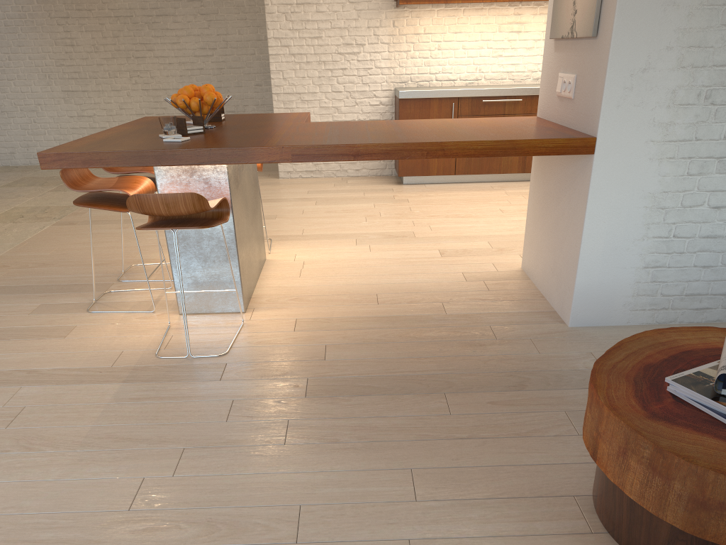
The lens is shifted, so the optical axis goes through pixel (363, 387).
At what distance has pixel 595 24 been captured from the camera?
2.70 metres

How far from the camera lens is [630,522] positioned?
174 cm

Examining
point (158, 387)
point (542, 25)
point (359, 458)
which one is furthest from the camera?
point (542, 25)

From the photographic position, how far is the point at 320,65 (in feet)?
21.5

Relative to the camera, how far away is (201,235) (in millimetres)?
3269

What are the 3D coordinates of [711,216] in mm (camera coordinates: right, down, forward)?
(1661, -818, 2946)

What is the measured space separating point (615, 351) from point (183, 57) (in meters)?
7.83

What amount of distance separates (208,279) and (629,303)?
2.22 meters

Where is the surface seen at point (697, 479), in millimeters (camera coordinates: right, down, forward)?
(765, 209, 1411)

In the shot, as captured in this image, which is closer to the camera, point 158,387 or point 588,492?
point 588,492

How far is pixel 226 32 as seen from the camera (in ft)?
25.4

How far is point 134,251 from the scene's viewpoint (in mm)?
4621

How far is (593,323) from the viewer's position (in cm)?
320

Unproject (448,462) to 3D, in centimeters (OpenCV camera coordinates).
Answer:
(30, 26, 219)

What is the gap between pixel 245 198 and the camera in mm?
3603

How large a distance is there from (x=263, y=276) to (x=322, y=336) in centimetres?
108

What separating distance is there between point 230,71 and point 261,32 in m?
0.61

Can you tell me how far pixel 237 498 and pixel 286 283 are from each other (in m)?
2.13

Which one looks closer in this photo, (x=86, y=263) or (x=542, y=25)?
(x=86, y=263)

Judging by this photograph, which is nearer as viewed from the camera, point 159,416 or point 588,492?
point 588,492

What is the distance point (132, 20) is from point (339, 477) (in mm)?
7869

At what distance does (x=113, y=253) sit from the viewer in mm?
4584

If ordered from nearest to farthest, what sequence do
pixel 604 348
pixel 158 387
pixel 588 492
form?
pixel 588 492 → pixel 158 387 → pixel 604 348
